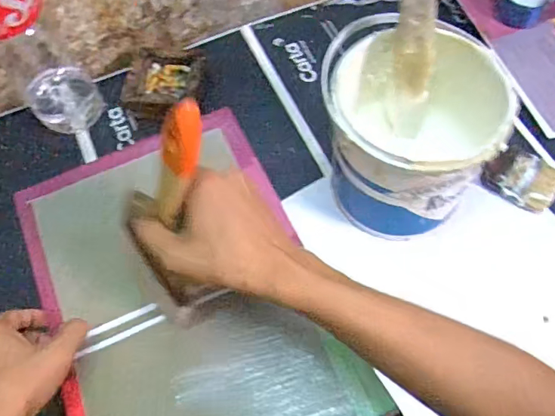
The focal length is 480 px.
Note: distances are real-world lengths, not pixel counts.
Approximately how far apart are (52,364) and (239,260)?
0.578 ft

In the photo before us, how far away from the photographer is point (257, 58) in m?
0.740

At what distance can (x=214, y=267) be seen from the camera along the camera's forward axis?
0.321 meters

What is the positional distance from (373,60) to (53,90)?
1.490 ft

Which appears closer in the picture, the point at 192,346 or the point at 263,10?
the point at 192,346

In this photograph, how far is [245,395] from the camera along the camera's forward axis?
16.28 inches

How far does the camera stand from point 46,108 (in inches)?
27.47

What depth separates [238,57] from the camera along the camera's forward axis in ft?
2.417

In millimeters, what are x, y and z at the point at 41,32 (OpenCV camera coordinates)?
(-313, -235, 673)

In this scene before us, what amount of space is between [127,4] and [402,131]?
16.71 inches

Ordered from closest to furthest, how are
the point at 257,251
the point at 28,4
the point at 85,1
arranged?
the point at 257,251, the point at 28,4, the point at 85,1

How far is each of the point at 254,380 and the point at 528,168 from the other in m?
0.434

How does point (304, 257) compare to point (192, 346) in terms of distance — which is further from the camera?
point (192, 346)

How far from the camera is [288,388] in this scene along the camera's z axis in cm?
41.2

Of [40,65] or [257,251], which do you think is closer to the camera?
[257,251]

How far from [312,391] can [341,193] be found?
0.945 feet

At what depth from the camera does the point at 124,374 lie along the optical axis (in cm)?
42.3

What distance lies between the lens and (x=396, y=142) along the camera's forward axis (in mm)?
591

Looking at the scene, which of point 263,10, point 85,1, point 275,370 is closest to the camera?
point 275,370

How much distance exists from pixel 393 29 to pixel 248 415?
1.324ft

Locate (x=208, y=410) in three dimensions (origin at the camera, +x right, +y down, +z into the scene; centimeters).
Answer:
(-5.7, 16.9, 40.9)

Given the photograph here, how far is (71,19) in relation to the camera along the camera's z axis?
2.218ft

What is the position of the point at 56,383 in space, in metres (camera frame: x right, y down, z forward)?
(-0.165, 0.132, 0.379)
